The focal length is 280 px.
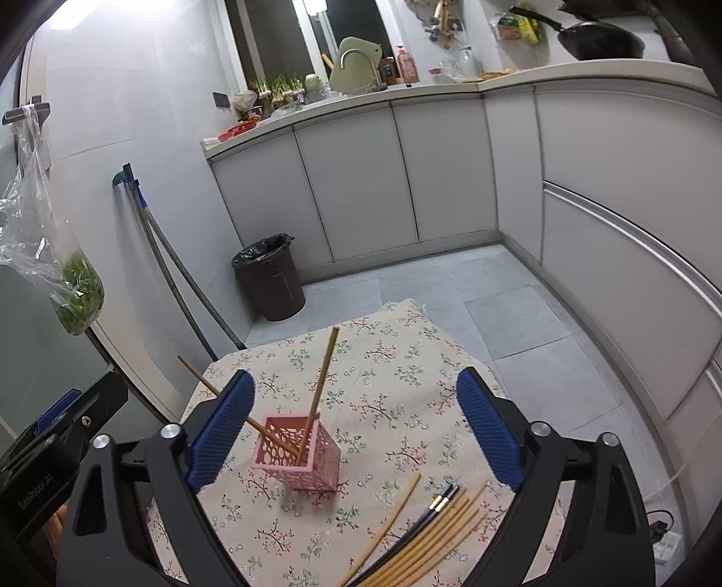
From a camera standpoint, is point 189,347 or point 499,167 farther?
point 499,167

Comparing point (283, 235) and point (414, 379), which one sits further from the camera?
point (283, 235)

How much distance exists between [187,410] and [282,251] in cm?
71.4

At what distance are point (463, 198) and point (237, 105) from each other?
1392mm

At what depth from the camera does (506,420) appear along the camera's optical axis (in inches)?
2.88

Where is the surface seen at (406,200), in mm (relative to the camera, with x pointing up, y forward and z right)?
(424, 1144, 220)

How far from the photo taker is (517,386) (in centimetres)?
62.7

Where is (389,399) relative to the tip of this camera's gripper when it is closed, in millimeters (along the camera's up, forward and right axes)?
(-118, 273, 49)

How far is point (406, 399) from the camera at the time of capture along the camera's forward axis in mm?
397

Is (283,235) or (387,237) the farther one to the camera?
(387,237)

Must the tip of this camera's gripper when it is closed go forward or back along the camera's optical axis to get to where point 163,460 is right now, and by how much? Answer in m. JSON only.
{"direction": "back", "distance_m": 0.076}

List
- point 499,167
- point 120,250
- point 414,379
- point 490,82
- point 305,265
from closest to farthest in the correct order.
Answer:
1. point 414,379
2. point 120,250
3. point 490,82
4. point 499,167
5. point 305,265

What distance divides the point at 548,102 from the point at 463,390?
0.882 m

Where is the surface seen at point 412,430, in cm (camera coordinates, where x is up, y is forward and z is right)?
(-18.9, 36.1, 8.0)

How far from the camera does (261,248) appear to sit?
118.2 cm

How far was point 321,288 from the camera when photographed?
4.336ft

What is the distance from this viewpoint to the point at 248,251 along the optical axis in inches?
45.98

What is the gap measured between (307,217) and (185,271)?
0.644 metres

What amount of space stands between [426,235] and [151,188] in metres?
1.136

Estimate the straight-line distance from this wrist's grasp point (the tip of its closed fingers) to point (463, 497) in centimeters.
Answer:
27.2

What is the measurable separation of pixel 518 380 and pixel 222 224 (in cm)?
124.5

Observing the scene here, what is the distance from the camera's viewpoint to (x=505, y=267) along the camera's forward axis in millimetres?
1080

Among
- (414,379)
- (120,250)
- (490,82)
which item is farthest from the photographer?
(490,82)

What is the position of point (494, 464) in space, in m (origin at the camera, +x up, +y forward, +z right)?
(-0.055, 0.071, 0.046)

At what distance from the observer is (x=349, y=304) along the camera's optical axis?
1.161m

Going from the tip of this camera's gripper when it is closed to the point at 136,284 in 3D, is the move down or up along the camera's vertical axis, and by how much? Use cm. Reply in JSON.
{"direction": "up", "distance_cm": 7.4}

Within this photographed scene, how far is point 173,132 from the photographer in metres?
0.742
